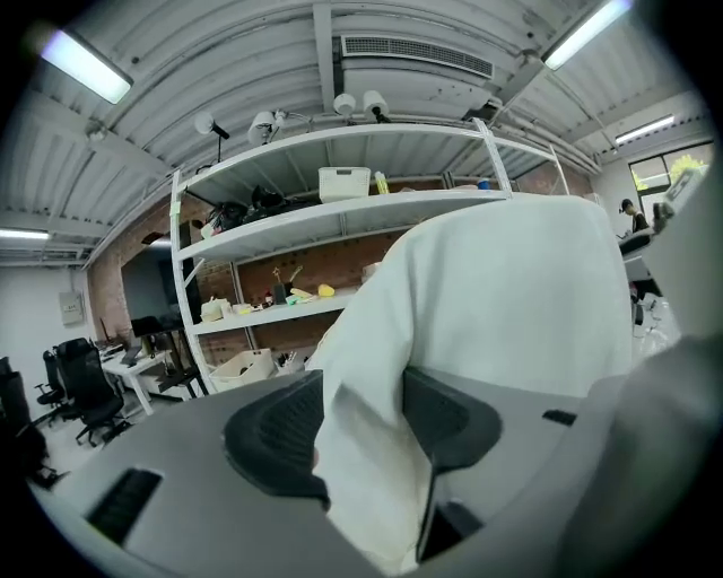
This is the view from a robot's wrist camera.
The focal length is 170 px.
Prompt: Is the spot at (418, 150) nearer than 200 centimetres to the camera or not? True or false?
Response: true

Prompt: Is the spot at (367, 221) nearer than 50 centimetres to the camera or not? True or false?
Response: false

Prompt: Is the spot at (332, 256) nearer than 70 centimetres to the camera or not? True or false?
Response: false

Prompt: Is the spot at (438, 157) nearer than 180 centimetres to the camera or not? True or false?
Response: true

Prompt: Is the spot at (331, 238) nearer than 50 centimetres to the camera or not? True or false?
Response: false

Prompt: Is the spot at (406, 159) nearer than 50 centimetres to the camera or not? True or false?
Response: false

